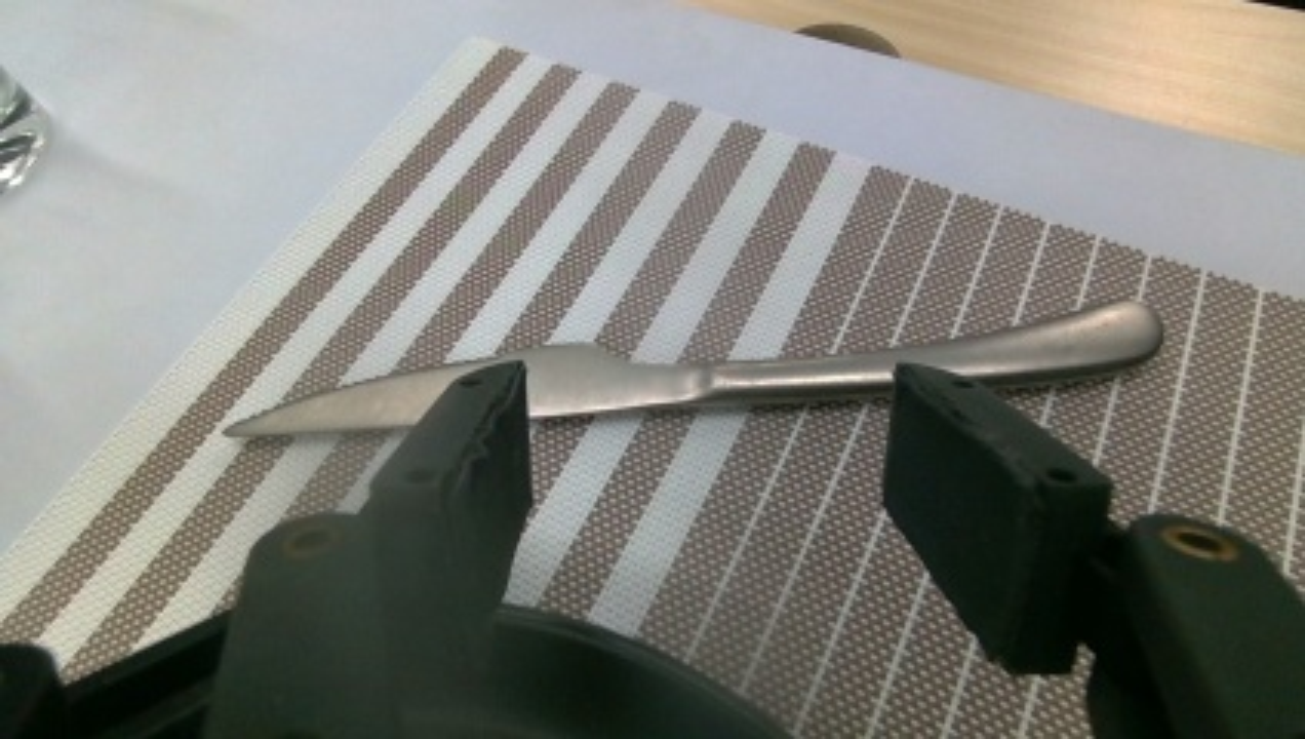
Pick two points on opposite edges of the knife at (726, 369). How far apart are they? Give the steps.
Actual span ≈ 21.7 cm
Opposite edges: (298, 402), (1160, 336)
Span in the image = √((1160 - 298)² + (402 - 336)²) = 865 px
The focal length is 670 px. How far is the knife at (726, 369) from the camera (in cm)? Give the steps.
Depth = focal length × actual span / span in the image = 670 × 21.7 / 865 = 16.8 cm
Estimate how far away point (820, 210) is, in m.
0.190
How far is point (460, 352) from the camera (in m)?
0.181
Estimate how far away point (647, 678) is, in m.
0.117
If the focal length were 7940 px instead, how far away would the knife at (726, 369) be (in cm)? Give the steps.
Depth = focal length × actual span / span in the image = 7940 × 21.7 / 865 = 199.2 cm
